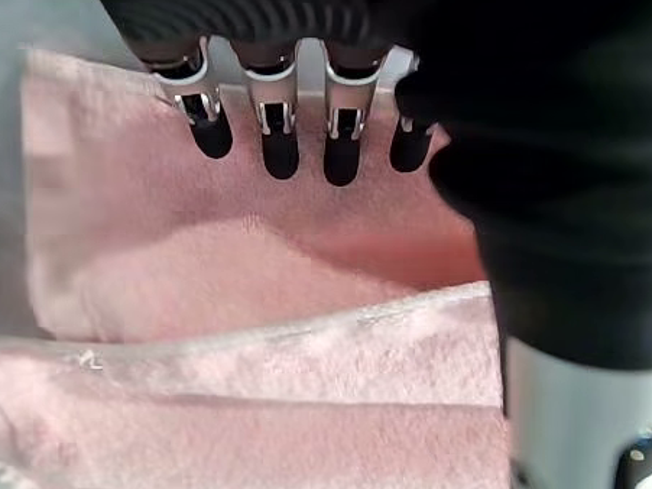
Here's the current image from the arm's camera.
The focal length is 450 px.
- Which is nearer in depth, the surface at 539,362 or the surface at 312,349?
- The surface at 539,362.
- Between the surface at 404,366 and the surface at 600,295, which is further from where the shot was taken?
- The surface at 404,366.
- Depth ordering question: the surface at 29,362 in front of the surface at 473,132 relative to the camera? Return a boolean.
- False
- Estimate depth: the surface at 398,200.
- 7.3 inches.
- What's the distance between the surface at 404,366 and the surface at 29,362?
- 6.4 inches.
